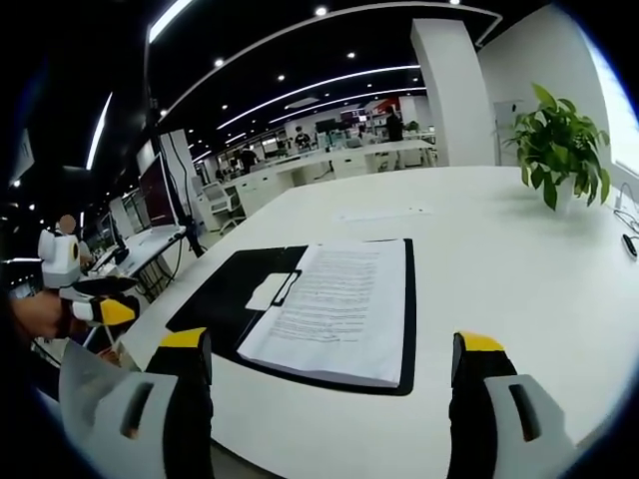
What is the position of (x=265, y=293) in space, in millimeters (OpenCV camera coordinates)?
(-118, 93, 379)

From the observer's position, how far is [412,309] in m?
0.261

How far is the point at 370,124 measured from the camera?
4.405m

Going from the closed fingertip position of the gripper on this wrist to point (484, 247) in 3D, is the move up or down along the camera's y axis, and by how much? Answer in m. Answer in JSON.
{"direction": "up", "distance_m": 0.055}

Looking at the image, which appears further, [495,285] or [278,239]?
[278,239]

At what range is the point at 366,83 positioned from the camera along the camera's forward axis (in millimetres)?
4858

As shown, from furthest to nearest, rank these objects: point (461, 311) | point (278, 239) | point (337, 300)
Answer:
point (278, 239) → point (337, 300) → point (461, 311)

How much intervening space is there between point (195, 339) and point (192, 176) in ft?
17.003

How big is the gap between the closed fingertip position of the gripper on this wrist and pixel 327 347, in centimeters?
12.2

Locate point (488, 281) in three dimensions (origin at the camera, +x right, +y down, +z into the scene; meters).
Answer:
(0.249, 0.058, 0.253)

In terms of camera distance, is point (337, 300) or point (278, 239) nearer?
point (337, 300)

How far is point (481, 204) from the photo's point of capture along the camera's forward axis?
47.9 cm

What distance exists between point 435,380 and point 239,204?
11.241 ft

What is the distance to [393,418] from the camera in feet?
0.474

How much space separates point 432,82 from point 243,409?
309.5 centimetres

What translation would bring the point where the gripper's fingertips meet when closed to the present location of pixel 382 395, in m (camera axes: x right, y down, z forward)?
(0.053, 0.094, 0.046)

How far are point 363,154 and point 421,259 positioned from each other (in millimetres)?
2134

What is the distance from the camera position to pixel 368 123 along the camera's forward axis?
4.424 meters

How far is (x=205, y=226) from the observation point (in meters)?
3.596

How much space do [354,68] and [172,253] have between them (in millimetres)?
5106

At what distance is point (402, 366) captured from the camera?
0.635 ft

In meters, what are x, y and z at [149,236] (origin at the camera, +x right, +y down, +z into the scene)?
(-0.718, -0.035, 0.624)

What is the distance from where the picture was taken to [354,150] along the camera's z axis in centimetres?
261.7

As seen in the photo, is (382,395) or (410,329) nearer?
(382,395)

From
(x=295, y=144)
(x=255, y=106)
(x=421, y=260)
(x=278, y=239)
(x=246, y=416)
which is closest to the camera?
(x=246, y=416)

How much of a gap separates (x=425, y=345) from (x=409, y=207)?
44.2 centimetres

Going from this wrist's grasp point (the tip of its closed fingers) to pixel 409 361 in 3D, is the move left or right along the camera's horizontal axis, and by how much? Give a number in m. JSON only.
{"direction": "right", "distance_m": 0.087}
